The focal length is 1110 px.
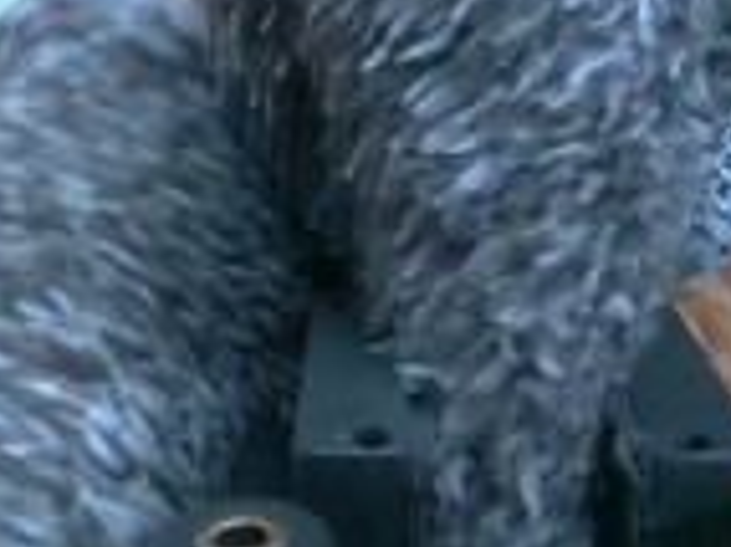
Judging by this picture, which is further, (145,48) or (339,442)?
(145,48)

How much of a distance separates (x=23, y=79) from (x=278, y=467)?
0.05m

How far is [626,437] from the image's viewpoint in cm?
8.6

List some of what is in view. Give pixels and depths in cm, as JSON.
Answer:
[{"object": "grey knitted fuzzy garment", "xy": [534, 293], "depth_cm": 9.0}]

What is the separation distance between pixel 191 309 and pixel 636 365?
0.04 meters

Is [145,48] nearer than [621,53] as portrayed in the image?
No

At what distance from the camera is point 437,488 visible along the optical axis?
0.09m

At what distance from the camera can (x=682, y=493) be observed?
8.0 cm

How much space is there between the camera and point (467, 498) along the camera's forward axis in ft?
0.29

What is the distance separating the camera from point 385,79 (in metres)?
0.09

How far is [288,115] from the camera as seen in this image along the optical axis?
0.10 metres

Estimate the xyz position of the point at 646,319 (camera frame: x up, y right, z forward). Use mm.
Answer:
(-4, 24, 94)

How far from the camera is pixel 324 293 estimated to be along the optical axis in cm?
11.0

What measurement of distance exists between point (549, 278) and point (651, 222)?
0.01m

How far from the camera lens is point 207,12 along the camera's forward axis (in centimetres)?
10.5

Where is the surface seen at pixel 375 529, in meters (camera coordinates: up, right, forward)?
(-0.019, 0.001, 0.082)
